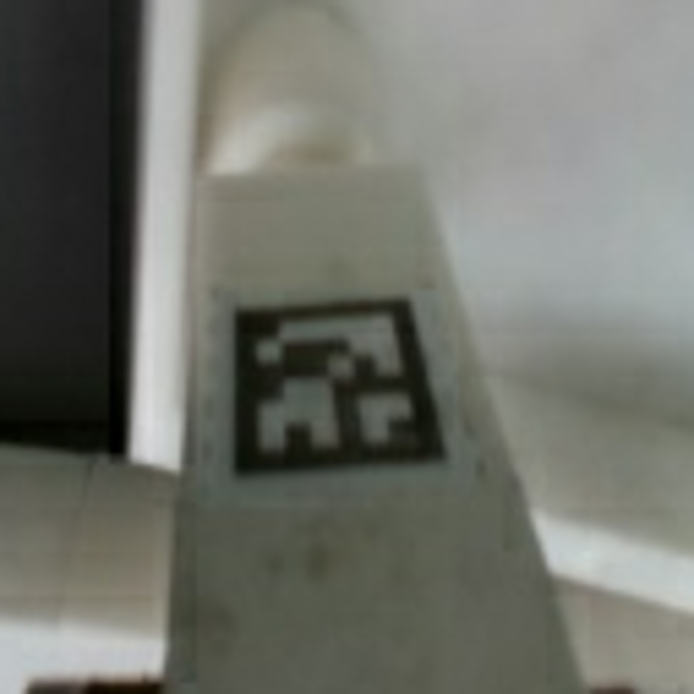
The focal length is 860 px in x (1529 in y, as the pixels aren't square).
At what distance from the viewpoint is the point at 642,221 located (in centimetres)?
17.1

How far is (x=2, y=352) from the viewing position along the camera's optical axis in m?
0.173

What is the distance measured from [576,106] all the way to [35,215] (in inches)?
4.08

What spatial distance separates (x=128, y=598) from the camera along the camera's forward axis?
162mm

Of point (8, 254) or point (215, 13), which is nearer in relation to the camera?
point (215, 13)

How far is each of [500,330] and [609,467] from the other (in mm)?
26

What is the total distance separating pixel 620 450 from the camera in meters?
0.164

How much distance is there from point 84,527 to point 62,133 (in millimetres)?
43

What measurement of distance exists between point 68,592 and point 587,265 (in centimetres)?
10.6

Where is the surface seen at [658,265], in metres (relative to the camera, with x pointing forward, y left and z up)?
(0.174, -0.061, 0.009)

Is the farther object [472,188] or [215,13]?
[472,188]

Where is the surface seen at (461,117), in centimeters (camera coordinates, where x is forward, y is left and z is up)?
(16.1, -2.1, 2.4)

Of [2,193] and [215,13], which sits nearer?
[215,13]

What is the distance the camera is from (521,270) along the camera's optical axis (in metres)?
0.172

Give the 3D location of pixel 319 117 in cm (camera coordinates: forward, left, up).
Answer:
(12.1, 0.4, 1.8)

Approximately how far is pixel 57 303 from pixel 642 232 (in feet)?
0.379

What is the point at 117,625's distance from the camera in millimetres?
159

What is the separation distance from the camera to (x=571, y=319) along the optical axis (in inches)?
6.85

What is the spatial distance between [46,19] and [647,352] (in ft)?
0.404

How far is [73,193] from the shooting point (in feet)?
0.538

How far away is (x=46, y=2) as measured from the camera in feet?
0.499
